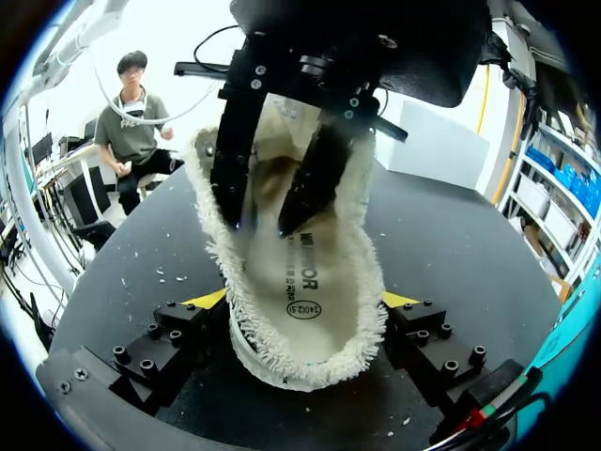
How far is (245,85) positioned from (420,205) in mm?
266

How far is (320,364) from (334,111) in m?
0.115

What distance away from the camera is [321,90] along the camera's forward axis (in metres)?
0.078

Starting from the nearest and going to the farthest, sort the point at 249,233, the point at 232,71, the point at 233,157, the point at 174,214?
the point at 232,71 < the point at 233,157 < the point at 249,233 < the point at 174,214

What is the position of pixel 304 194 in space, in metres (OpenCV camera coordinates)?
(0.001, -0.018, 0.121)

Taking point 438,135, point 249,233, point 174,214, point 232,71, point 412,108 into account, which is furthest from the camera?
point 438,135

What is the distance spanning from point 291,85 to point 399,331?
11.8cm

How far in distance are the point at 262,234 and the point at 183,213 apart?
10.7cm

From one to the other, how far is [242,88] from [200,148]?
0.050 metres

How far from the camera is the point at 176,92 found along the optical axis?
1100 mm

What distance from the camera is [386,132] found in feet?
0.342

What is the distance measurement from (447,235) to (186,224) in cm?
29.2

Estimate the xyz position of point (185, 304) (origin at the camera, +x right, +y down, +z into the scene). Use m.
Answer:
(-0.052, 0.036, 0.072)

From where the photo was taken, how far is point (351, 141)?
0.334 ft

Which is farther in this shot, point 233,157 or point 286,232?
point 286,232

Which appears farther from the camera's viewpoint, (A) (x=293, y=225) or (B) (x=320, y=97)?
(A) (x=293, y=225)

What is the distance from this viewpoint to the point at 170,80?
1.020 metres

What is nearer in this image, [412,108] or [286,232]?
[286,232]

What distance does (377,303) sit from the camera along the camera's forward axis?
78mm

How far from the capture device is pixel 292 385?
0.063 meters

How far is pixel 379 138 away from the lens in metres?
0.374

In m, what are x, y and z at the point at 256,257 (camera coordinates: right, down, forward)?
(-0.029, 0.022, 0.125)

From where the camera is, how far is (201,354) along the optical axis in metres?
0.063
